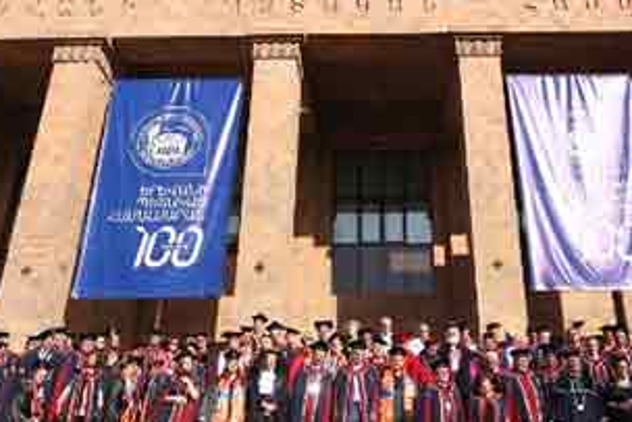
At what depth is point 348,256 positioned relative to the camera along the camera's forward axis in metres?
19.6

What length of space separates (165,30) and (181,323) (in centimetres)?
765

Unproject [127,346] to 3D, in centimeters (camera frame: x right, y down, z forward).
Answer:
(-470, 347, 1868)

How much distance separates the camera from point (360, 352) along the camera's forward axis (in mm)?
10116

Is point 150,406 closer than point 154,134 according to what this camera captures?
Yes

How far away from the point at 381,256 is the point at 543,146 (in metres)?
6.12

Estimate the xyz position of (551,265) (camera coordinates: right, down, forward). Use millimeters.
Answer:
(4683, 1075, 13449)

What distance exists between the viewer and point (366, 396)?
9.55m

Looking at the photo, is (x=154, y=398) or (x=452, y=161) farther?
(x=452, y=161)

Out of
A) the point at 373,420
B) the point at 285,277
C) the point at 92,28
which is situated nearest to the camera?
the point at 373,420

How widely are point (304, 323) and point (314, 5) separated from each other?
808 cm

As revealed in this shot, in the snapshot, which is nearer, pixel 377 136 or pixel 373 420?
pixel 373 420

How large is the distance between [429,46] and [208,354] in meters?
10.2

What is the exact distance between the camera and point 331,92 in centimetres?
2008

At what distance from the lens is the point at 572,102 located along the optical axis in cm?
1538

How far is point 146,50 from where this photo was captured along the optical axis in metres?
18.5

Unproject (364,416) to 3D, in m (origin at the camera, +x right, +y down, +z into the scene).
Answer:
(0.68, 2.74, 9.32)

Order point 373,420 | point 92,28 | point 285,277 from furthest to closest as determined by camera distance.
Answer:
point 92,28 > point 285,277 > point 373,420

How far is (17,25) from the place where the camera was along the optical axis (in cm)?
1844

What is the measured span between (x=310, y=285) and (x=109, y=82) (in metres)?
7.22

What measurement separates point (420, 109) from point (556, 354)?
12.0 m

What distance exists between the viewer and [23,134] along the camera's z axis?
22428 mm

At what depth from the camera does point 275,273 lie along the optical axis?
49.0 feet
